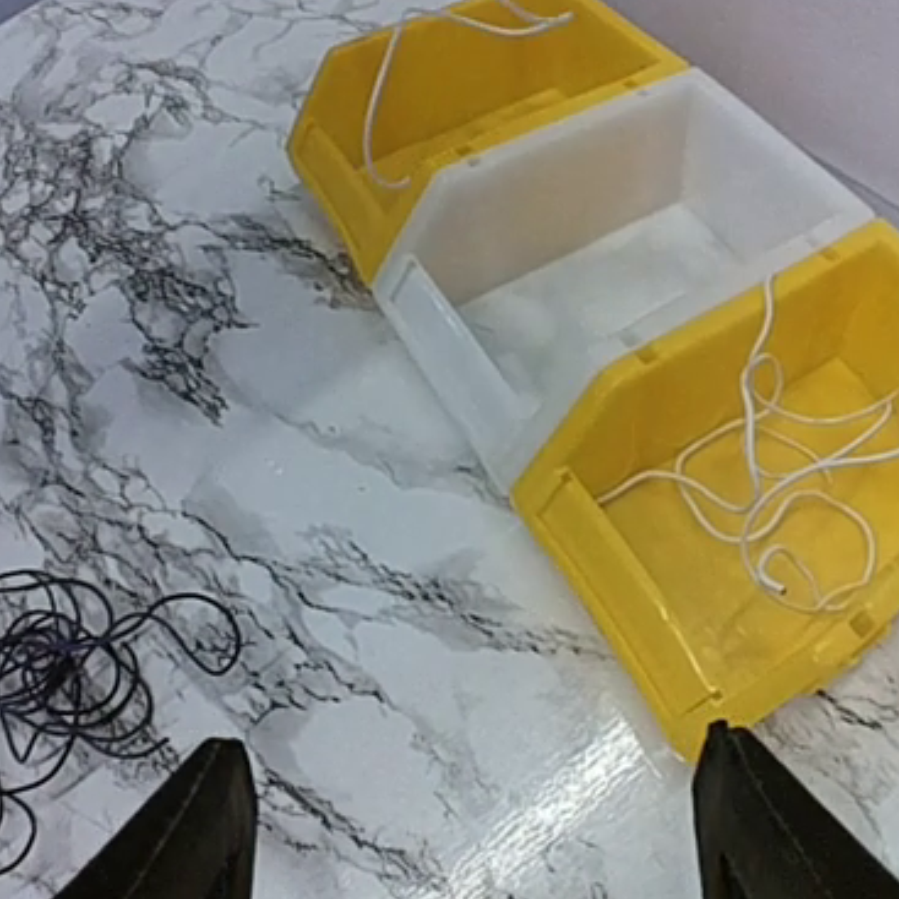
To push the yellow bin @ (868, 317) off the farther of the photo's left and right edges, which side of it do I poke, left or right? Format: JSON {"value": "right"}
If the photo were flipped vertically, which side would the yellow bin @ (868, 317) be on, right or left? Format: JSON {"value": "right"}
